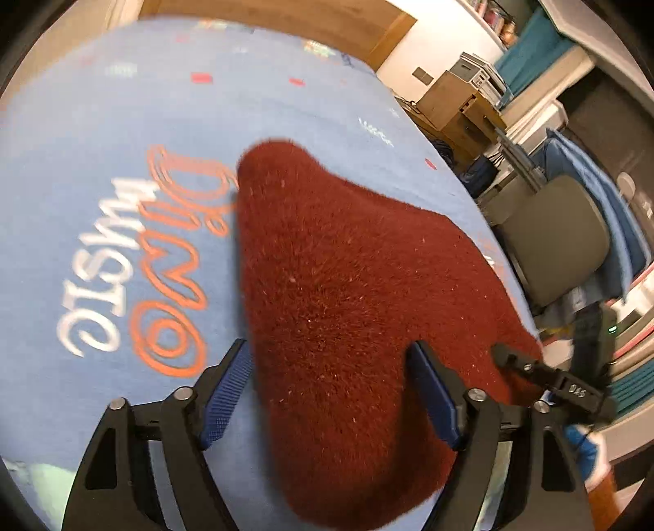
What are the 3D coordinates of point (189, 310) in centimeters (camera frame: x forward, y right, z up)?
(15.3, -9.5, -2.6)

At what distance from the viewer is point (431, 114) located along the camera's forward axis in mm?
1413

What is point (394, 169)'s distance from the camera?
430mm

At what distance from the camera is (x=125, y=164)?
17.3cm

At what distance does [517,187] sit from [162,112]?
74.95 inches

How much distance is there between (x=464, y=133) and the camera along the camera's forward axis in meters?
1.36

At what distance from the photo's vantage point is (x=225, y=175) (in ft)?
0.75

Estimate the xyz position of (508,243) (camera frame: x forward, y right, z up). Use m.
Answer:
(0.862, 0.764, 0.125)

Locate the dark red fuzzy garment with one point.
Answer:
[347,310]

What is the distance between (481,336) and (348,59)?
1470 millimetres

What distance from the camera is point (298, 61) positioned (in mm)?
602

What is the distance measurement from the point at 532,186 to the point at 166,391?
160.5 cm

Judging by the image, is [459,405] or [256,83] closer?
[459,405]

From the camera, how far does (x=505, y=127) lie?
1.23 m

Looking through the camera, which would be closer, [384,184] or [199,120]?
[199,120]

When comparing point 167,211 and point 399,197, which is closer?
point 167,211

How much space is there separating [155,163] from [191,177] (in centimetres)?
4.6

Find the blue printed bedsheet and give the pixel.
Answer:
[123,122]

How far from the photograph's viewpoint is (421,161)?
1.808ft
